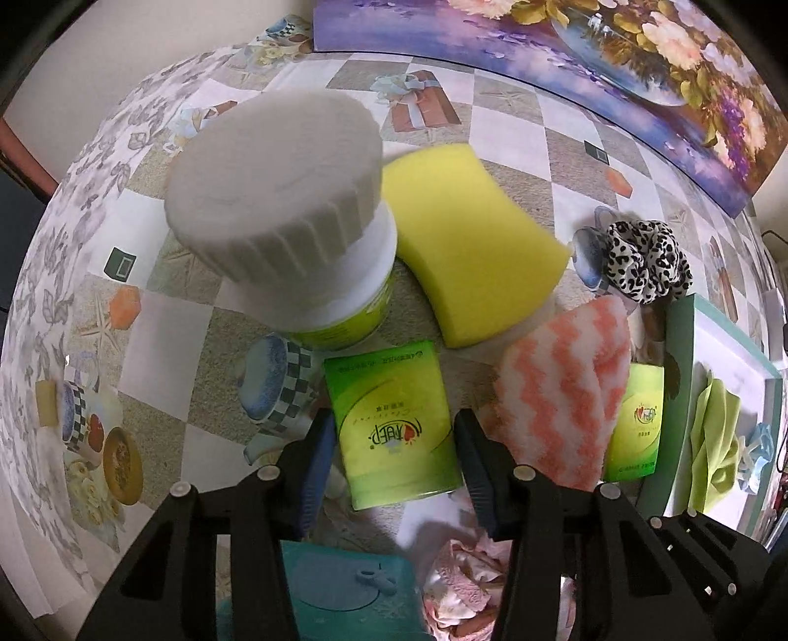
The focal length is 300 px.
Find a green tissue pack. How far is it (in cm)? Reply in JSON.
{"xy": [394, 424], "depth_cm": 11.2}
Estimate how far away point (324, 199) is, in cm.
4.6
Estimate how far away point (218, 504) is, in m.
0.066
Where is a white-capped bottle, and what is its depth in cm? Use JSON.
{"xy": [296, 217], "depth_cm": 4.6}
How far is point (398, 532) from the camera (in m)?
0.127
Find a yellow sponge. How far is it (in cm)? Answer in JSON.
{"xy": [473, 237], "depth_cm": 12.4}
